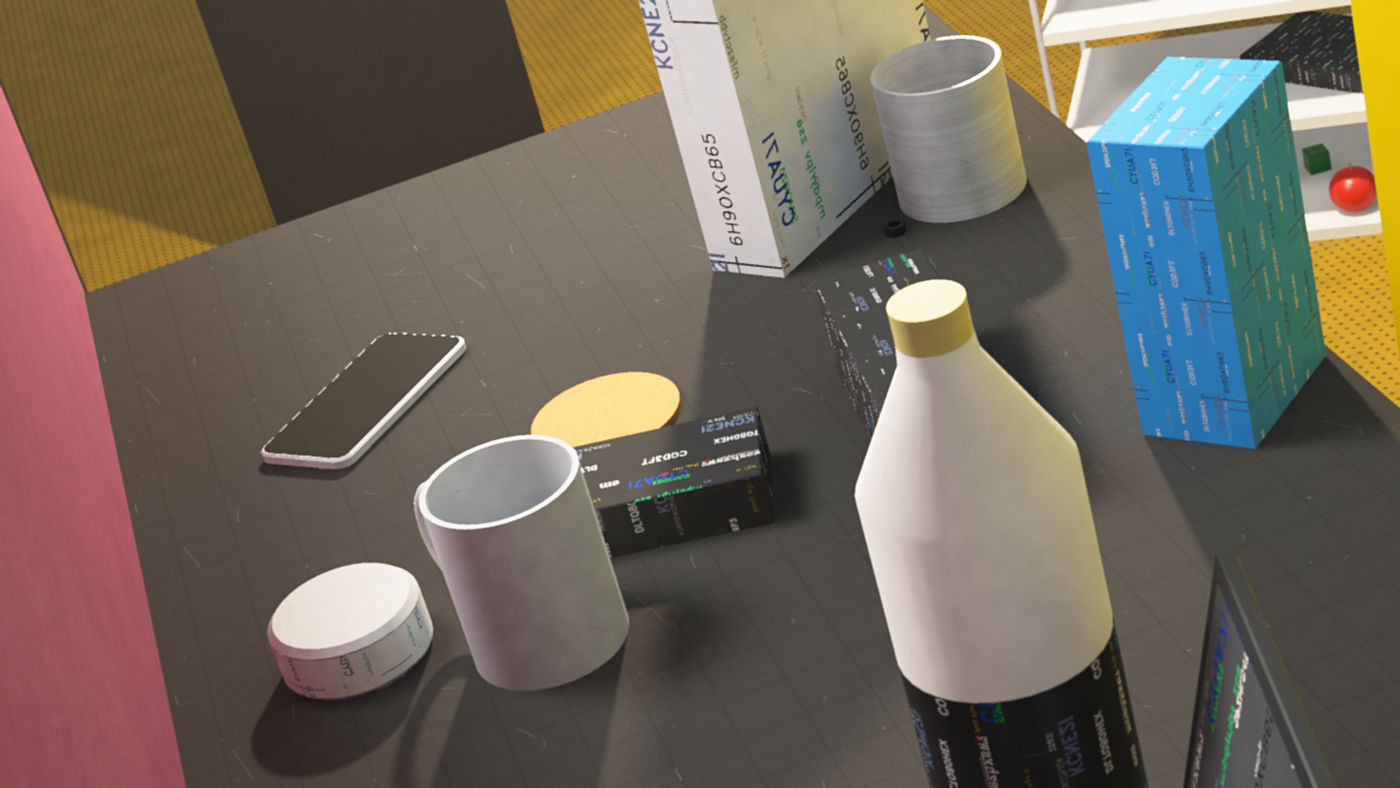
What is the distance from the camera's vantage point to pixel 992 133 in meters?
1.73

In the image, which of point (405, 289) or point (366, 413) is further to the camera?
point (405, 289)

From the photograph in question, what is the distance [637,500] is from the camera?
148.7cm

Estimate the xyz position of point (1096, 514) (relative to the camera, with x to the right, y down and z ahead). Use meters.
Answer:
(0.208, 0.063, 1.426)

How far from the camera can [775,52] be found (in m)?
1.71

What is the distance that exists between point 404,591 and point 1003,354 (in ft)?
1.26

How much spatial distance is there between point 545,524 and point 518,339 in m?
0.40

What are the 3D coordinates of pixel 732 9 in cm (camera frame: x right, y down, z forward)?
(2.0, -23.5, 166.4)

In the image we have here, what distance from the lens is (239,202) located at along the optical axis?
4449mm

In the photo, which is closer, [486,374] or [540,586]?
[540,586]

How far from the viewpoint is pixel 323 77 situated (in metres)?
4.05

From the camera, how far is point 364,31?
4.04 meters

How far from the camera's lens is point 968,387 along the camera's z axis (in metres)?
1.01

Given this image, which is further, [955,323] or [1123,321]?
[1123,321]

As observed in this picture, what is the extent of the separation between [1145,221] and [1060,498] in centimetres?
40.6

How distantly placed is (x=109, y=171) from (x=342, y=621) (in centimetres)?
339.9

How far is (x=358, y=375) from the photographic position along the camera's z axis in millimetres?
1753
